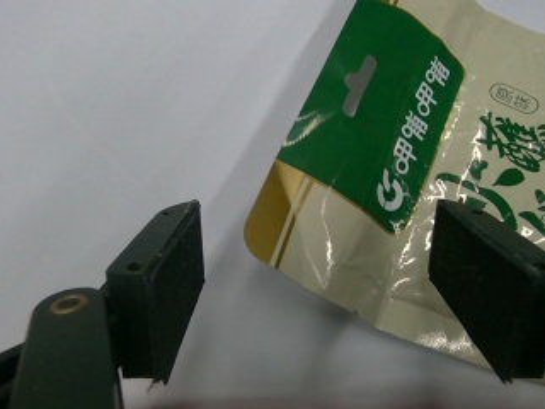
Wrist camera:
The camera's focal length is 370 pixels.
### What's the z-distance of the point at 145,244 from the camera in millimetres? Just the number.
74

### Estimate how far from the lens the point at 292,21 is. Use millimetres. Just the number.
148

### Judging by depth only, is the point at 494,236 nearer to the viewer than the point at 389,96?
yes

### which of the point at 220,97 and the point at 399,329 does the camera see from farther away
point at 220,97

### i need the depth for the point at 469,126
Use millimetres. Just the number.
129

